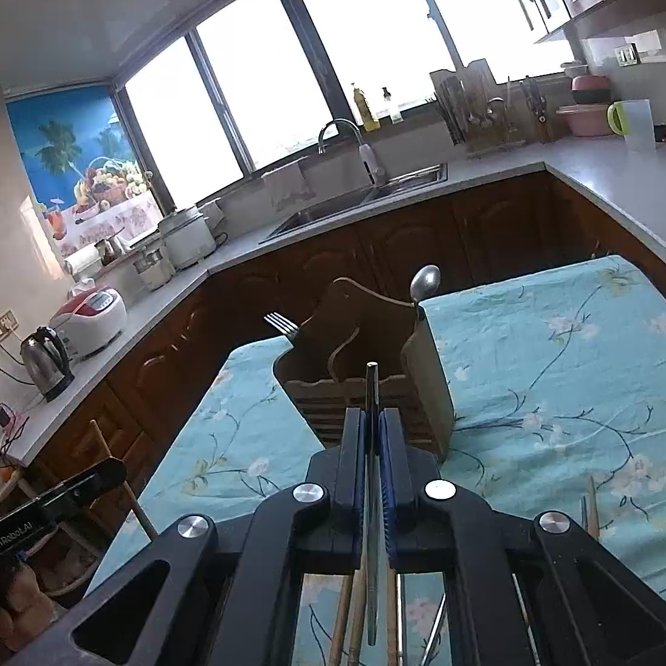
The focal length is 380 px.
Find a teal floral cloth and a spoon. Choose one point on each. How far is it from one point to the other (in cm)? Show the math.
Teal floral cloth: at (603, 391), depth ≈ 33.3 cm
Spoon: at (425, 283), depth ≈ 33.3 cm
Offset across the image ≈ 22.3 cm
Depth offset = 33.3 − 33.3 = 0.0 cm
Straight-line distance = √(offset across the image² + depth offset²) = √(22.3² + 0.0²) = 22.3 cm
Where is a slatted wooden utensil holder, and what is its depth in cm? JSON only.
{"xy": [420, 385], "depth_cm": 31.7}
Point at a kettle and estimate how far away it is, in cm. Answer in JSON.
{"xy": [47, 355], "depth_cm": 89.9}
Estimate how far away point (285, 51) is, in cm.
161.2
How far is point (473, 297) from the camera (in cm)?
58.8
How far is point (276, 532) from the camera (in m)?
0.06
